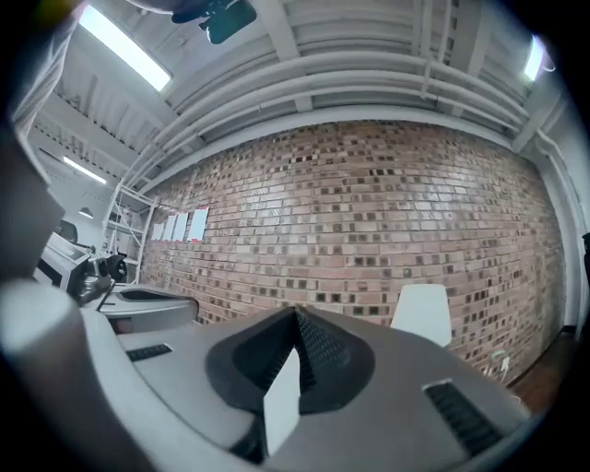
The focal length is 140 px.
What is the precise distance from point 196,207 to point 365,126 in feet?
5.118

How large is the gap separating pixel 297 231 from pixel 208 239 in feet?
2.260

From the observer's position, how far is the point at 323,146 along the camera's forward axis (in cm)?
87.4

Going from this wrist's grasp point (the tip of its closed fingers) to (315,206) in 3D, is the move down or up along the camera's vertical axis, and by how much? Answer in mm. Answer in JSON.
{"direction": "up", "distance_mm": 218}

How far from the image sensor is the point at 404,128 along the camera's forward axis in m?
0.728

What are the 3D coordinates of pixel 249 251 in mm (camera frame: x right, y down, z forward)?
(-273, 99, 822)

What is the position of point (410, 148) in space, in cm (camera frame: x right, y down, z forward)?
(78.6, -58.2, 68.1)

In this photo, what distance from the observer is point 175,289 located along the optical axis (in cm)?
94.4

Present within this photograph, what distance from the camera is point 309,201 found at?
2.606ft

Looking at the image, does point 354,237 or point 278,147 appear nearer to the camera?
point 354,237

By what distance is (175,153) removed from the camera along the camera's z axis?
4.964 feet

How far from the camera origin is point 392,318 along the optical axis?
1.688 feet

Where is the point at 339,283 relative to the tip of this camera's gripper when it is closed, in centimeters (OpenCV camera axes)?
(22.8, 18.2, 52.9)

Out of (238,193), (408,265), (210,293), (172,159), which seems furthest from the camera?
(172,159)

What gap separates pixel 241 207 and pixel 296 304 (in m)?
0.715

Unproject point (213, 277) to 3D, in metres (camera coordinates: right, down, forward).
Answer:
(-0.553, 0.289, 0.854)

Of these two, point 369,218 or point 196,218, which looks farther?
point 196,218

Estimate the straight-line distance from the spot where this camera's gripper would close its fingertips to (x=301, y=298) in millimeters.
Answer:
623

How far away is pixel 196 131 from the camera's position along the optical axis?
3.701 feet

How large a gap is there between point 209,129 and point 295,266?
157.9 cm

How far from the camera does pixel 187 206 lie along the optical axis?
3.826 ft

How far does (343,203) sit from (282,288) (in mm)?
567

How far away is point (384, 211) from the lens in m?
0.653

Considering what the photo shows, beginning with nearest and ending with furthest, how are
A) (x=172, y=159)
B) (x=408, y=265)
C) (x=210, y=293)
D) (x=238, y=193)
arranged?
(x=408, y=265) < (x=210, y=293) < (x=238, y=193) < (x=172, y=159)

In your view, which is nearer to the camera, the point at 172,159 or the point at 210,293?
the point at 210,293

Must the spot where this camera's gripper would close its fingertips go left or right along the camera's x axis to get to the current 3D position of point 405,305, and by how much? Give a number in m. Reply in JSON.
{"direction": "right", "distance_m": 0.348}

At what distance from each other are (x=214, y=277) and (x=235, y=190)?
662 millimetres
